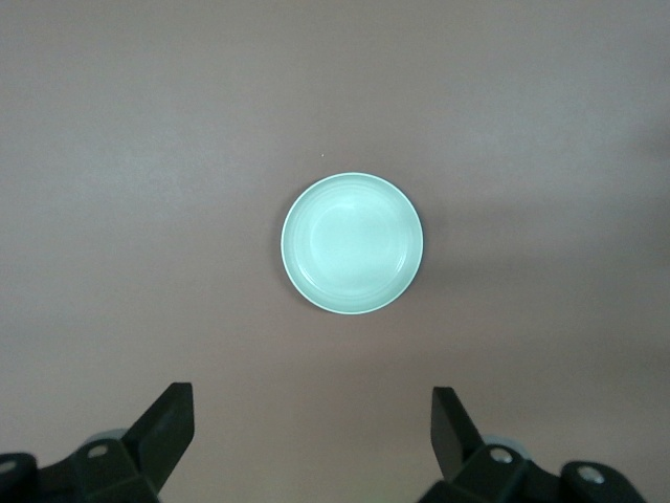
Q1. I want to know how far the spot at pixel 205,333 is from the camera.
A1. 55.2 cm

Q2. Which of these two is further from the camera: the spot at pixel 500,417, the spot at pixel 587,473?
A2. The spot at pixel 500,417

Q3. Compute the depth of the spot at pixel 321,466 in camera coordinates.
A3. 57.9 cm

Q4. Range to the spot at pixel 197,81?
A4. 50.1 cm

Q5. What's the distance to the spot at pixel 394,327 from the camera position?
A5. 55.2 cm

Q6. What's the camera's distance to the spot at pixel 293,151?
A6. 51.6 cm

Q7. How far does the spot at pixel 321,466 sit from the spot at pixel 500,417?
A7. 26.3 cm

